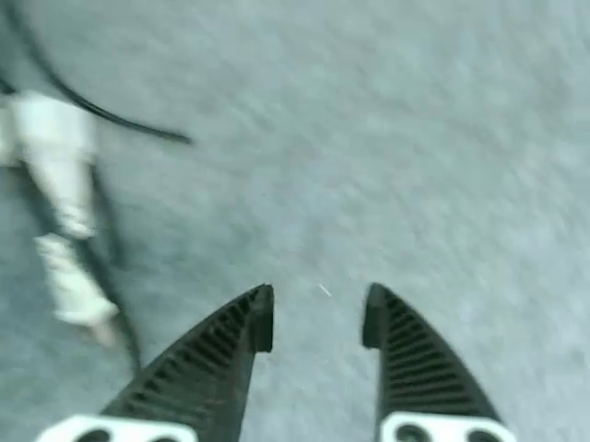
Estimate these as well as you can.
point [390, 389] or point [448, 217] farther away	Point [448, 217]
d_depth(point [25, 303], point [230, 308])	7.6 cm
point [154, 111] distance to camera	19.5 cm
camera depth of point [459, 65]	19.8 cm
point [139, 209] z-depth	19.3 cm
